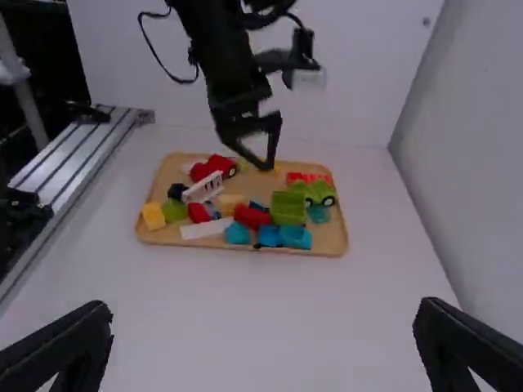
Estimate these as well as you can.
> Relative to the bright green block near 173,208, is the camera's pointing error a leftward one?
No.
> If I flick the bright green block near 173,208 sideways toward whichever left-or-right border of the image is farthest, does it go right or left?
Right.
